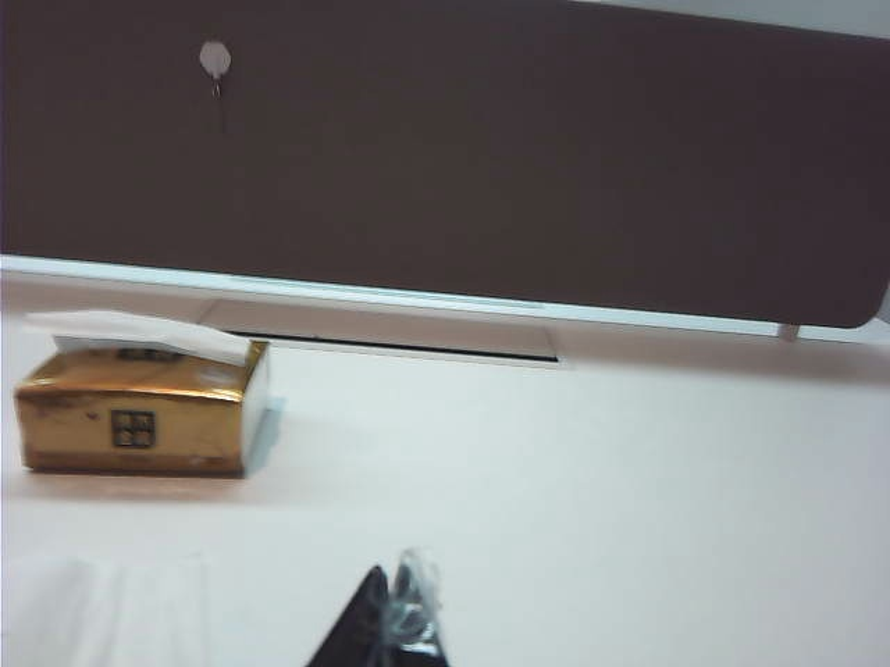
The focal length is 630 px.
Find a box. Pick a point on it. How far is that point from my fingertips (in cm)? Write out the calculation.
Where the fingertips would meet: at (393, 577), depth ≈ 9.6 cm
Box: at (139, 417), depth ≈ 39.8 cm
Forward = object depth - fingertip depth = 39.8 - 9.6 = 30.2 cm
Right of the fingertips ≈ -18.7 cm
Down from the fingertips ≈ 1.7 cm
Total distance = sqrt(forward^2 + right^2 + down^2) = sqrt(30.2^2 + (-18.7)^2 + 1.7^2) = 35.6 cm
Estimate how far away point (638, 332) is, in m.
0.777
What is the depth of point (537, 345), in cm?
70.2
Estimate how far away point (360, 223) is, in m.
0.714
